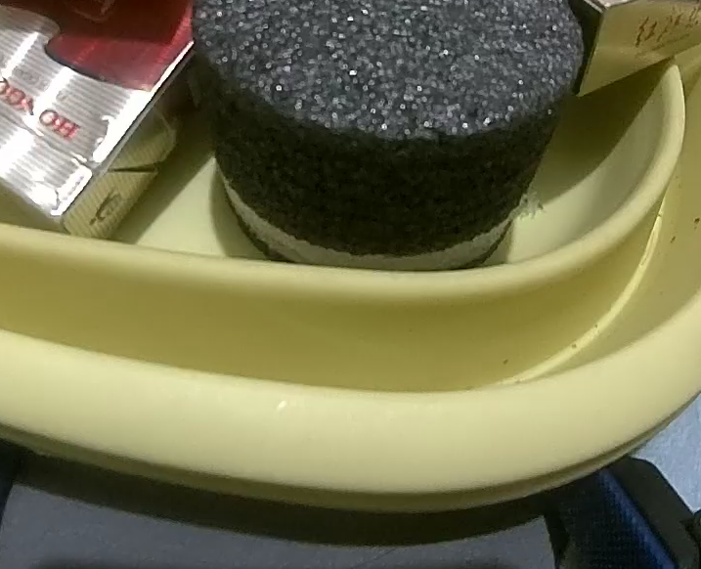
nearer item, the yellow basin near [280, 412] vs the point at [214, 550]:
the yellow basin near [280, 412]
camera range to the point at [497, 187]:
9 cm
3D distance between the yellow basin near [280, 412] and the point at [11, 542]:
7 cm
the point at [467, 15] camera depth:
8 cm
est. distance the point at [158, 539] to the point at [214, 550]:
1 cm
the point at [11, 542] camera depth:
9 cm
